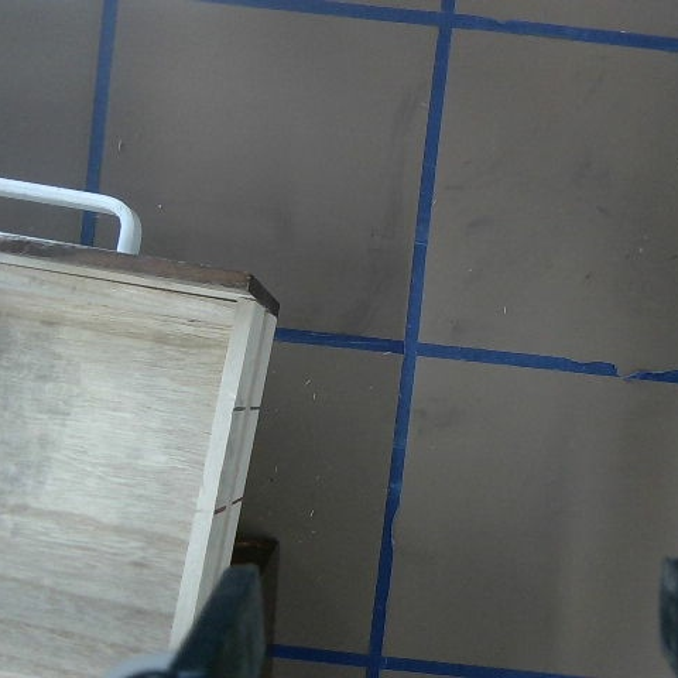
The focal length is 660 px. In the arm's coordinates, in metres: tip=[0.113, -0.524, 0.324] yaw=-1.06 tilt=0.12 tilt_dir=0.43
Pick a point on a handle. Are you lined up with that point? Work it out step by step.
Handle: at (0, 187)
Going straight down, the gripper lands at: (424, 427)
Gap right in the picture ≈ -0.235 m
Gap up in the picture ≈ 0.151 m
Picture right, in the arm's axes = (cos(yaw), sin(yaw)) = (cos(-1.06), sin(-1.06)) = (0.489, -0.872)
Picture up, in the arm's axes = (-sin(yaw), cos(yaw)) = (0.872, 0.489)
Move = gap right × picture right + gap up × picture up = -0.235 × (0.489, -0.872) + 0.151 × (0.872, 0.489) = (0.017, 0.279) m
Target = tip + move = (0.113, -0.524) + (0.017, 0.279) = (0.130, -0.245) m
Length of the move = √(0.017² + 0.279²) = 0.280 m
Lined up (within 0.02 m)? 0.280 ≥ 0.02, so no
